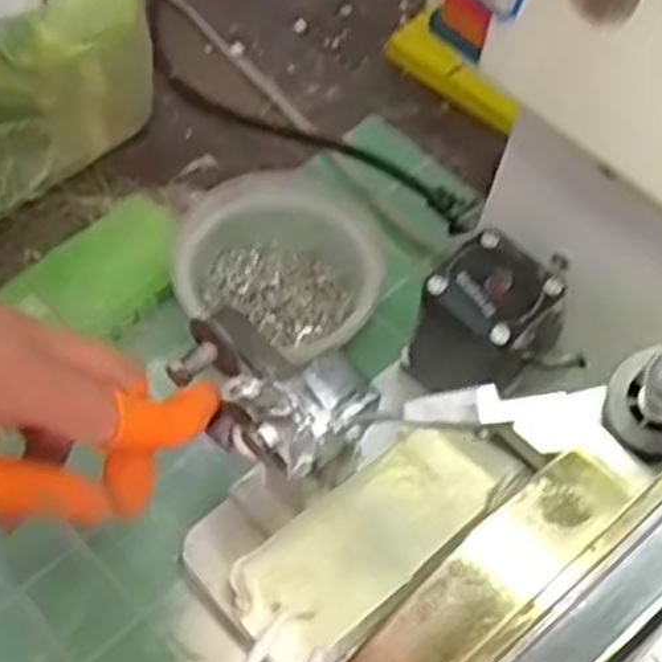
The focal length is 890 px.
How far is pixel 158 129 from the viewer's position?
53.8 centimetres

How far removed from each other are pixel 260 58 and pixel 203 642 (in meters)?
0.357

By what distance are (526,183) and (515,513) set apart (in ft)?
0.590

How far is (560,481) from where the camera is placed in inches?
8.72

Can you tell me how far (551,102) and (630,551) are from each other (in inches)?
5.57

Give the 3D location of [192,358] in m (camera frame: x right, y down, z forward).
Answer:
(-0.048, 0.010, 0.304)

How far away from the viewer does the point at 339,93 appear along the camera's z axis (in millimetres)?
566

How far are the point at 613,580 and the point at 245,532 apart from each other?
0.210 metres

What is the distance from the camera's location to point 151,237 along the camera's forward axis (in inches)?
18.10

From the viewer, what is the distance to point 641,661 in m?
0.183

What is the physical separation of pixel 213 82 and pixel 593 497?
403mm

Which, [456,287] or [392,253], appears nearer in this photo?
[456,287]

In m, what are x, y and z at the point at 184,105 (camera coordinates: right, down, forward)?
(-0.088, -0.130, 0.546)

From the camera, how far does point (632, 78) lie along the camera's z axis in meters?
0.257

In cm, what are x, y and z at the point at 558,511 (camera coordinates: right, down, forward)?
(5.3, 4.4, 21.5)

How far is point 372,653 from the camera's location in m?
0.214

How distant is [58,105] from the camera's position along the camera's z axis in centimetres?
47.3

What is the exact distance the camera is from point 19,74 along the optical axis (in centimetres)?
44.2

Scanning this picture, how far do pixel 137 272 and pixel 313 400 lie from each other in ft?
0.616
